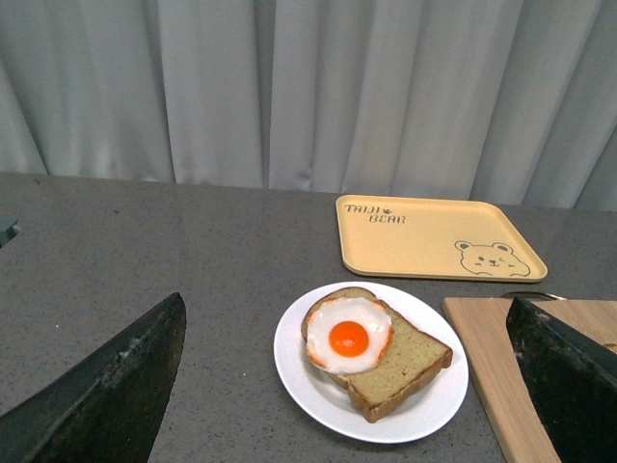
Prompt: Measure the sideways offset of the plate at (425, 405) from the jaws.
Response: 4.0 in to the right

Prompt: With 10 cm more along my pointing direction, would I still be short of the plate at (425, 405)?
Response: yes

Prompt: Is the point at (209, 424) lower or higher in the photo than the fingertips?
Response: lower

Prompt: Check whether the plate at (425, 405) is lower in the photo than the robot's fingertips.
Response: yes

